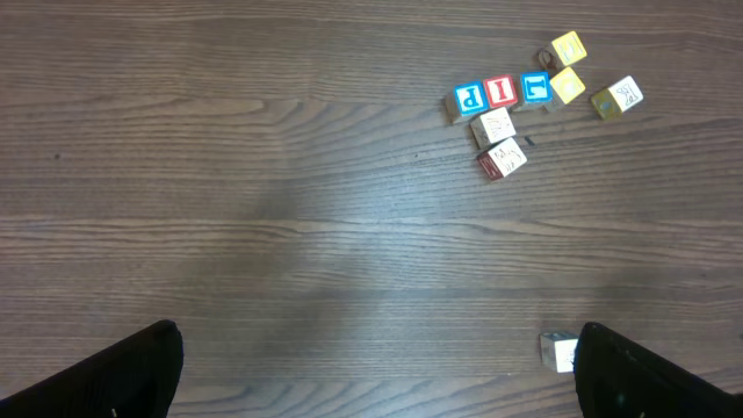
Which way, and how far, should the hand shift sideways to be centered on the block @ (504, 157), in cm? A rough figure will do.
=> For the fingers to line up with the block @ (504, 157), the hand should shift 13cm right.
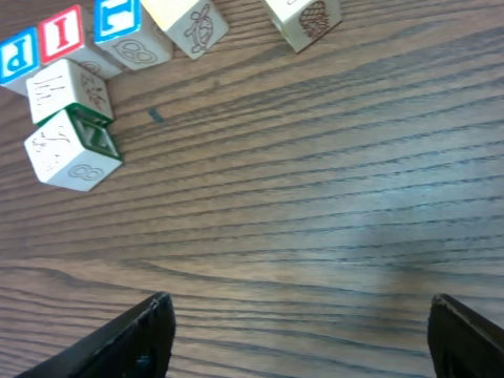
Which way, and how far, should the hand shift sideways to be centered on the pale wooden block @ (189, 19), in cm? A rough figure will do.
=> For the fingers to line up with the pale wooden block @ (189, 19), the hand should shift 6cm left.
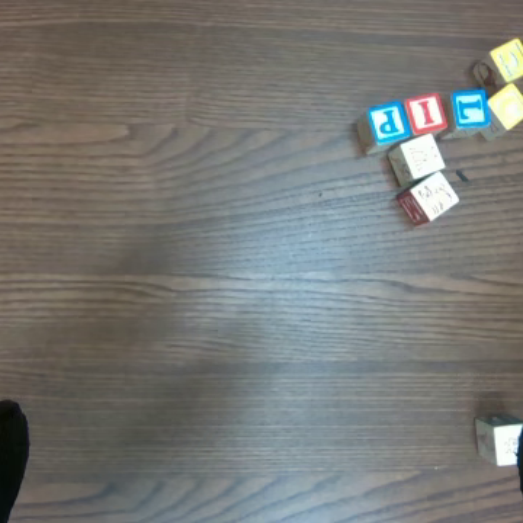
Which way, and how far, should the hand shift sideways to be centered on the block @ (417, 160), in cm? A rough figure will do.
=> For the fingers to line up with the block @ (417, 160), the hand should shift 12cm right.
